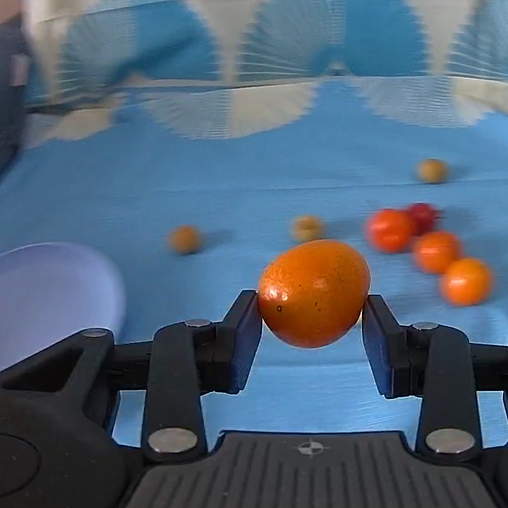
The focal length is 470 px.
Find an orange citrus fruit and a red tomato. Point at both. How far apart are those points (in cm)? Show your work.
Orange citrus fruit: at (466, 281), depth ≈ 33.0 cm
Red tomato: at (389, 227), depth ≈ 38.4 cm
Difference in the image plane ≈ 6.2 cm
Depth difference = 38.4 − 33.0 = 5.4 cm
Straight-line distance = √(difference in the image plane² + depth difference²) = √(6.2² + 5.4²) = 8.2 cm
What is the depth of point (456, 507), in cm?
4.5
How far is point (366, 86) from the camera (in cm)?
59.9
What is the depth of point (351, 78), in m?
0.630
